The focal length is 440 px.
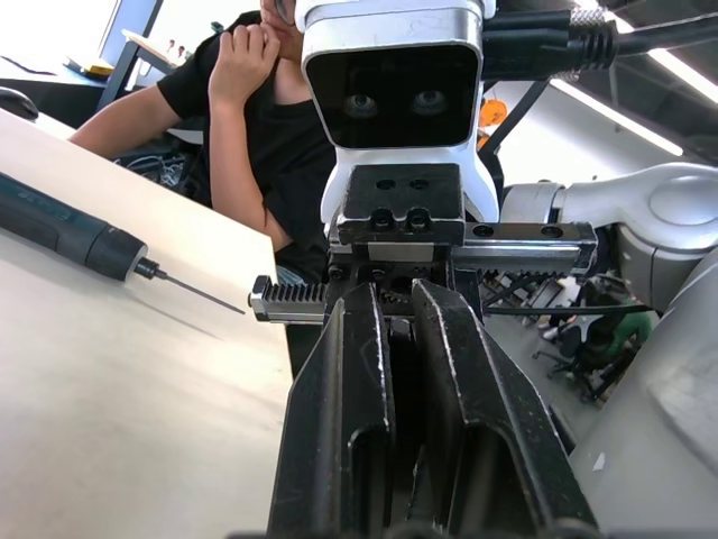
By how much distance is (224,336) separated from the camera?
0.376 metres

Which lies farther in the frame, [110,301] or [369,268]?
[110,301]

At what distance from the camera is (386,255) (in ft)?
0.403

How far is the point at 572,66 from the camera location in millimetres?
115

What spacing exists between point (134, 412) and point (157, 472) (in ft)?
0.135

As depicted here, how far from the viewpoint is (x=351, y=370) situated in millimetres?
63

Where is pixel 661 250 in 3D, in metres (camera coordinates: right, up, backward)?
(0.178, 0.009, -0.257)

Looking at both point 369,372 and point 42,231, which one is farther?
point 42,231

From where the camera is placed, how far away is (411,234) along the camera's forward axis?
11.9 cm

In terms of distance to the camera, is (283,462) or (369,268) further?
(369,268)

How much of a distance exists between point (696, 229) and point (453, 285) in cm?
21.2

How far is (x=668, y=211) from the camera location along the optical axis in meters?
0.257

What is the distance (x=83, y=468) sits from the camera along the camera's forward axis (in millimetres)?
219

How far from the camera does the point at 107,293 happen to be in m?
0.336

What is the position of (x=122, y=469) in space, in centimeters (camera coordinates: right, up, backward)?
(-12.4, -10.7, -23.0)

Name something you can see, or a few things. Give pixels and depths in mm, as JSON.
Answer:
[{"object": "person", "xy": [241, 125], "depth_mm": 797}, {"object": "electric screwdriver", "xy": [67, 230], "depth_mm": 323}]

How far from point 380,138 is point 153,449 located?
0.729 ft

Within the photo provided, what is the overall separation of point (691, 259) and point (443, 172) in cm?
20.2
